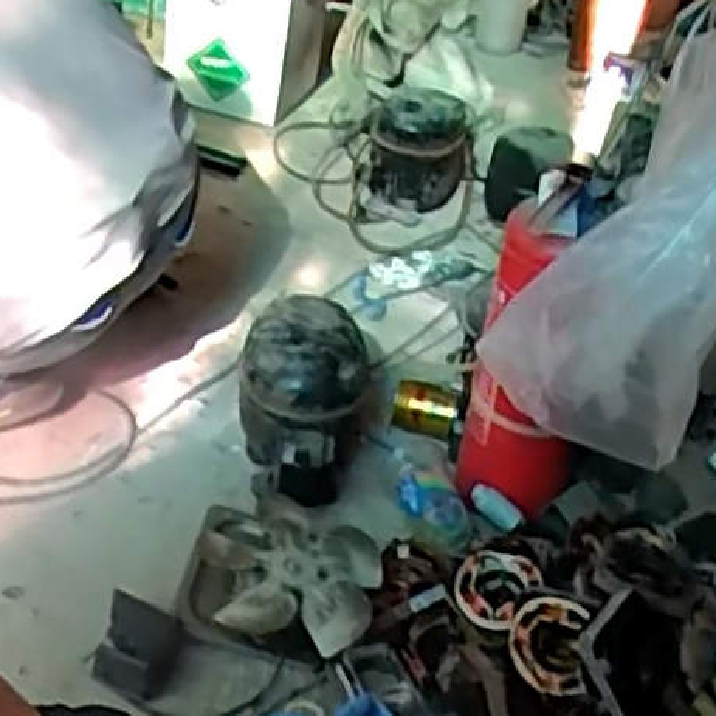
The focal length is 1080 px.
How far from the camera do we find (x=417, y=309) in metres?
1.64

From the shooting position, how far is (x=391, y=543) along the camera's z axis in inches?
46.38

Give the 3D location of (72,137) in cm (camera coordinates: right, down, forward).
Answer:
(-26.6, -20.5, 98.3)

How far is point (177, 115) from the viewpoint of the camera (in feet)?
3.73

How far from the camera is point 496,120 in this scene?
2115 millimetres

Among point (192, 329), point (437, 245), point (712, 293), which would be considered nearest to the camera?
point (712, 293)

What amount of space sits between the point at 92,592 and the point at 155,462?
211mm

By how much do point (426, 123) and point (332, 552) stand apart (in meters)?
0.81

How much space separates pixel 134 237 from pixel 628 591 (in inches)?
22.83

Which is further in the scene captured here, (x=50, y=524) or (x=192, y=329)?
(x=192, y=329)

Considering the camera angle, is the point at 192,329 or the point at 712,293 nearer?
the point at 712,293

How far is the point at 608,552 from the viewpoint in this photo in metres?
1.02

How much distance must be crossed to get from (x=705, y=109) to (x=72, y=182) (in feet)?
1.84

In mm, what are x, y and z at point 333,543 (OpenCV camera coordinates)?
(-25, 191, 1130)

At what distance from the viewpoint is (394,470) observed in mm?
1250

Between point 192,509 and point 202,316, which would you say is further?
point 202,316

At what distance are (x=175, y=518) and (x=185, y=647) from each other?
0.491ft

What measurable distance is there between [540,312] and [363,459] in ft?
1.87

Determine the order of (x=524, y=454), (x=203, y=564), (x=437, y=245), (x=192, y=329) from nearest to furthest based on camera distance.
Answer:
1. (x=203, y=564)
2. (x=524, y=454)
3. (x=192, y=329)
4. (x=437, y=245)

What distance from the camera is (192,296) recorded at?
1.54 meters

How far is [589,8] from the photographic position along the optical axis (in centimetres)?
230.6

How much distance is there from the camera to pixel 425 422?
1.35 m

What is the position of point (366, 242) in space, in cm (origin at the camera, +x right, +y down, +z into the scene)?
(1.3, -18.4, 172.5)
